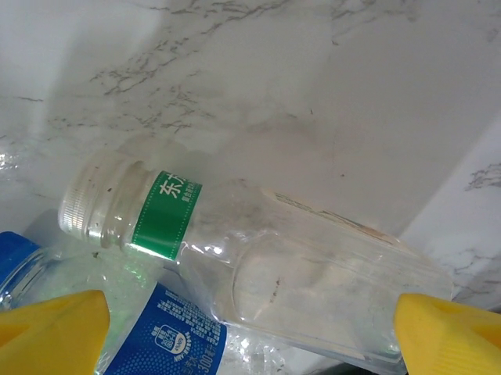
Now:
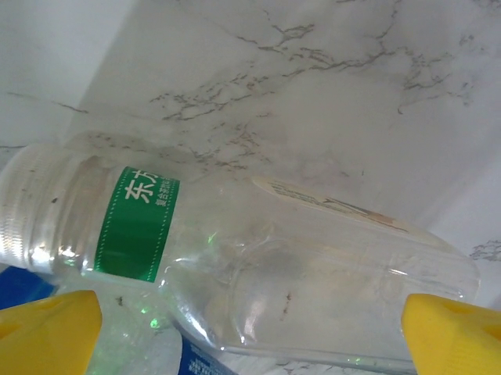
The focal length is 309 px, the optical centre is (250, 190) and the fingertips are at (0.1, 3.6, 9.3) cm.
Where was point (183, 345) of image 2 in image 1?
[155, 288]
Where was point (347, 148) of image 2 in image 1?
[288, 90]
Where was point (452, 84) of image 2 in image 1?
[389, 2]
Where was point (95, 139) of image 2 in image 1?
[54, 122]
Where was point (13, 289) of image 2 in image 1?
[4, 248]
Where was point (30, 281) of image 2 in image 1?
[19, 242]
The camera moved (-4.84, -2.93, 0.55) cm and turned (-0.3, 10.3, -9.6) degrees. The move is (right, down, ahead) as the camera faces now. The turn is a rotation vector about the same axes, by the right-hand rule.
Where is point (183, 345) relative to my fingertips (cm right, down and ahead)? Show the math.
In image 1: (155, 288)
Lens distortion: small
Without the rotation = (155, 288) rotated by (0.3, -10.3, 9.6) degrees = (74, 271)
Parallax in x = 74 - 183 = -109 px
Pixels from centre = 74 - 250 = -176 px
Depth = (focal length * move right - pixels from centre * move ahead) / parallax = (309 * (-4.84) - (-176) * 0.55) / (-109) = (-1495.56 - (-96.8)) / (-109) = -1398.76 / (-109) = 12.8 cm
Right of the camera = (x - centre x) * depth / focal length = (183 - 250) * 12.8 / 309 = -2.8 cm
Down from the camera = (y - centre y) * depth / focal length = (345 - 190) * 12.8 / 309 = 6.4 cm
From the fingertips = (right, down, depth) - fingertips = (-2.8, 6.4, 12.8) - (0.1, 3.6, 9.3) = (-2.9, 2.8, 3.5) cm
Would the fingertips close on that exact spot? no
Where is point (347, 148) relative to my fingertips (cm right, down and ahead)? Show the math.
In image 1: (288, 90)
Lens distortion: small
Without the rotation = (288, 90) rotated by (0.3, -10.3, 9.6) degrees = (249, 92)
Parallax in x = 249 - 347 = -98 px
Pixels from centre = 249 - 250 = -1 px
Depth = (focal length * move right - pixels from centre * move ahead) / parallax = (309 * (-4.84) - (-1) * 0.55) / (-98) = (-1495.56 - (-0.55)) / (-98) = -1495.01 / (-98) = 15.3 cm
Right of the camera = (x - centre x) * depth / focal length = (347 - 250) * 15.3 / 309 = 4.8 cm
Down from the camera = (y - centre y) * depth / focal length = (148 - 190) * 15.3 / 309 = -2.1 cm
From the fingertips = (right, down, depth) - fingertips = (4.8, -2.1, 15.3) - (0.1, 3.6, 9.3) = (4.7, -5.7, 6.0) cm
Would the fingertips close on that exact spot? no
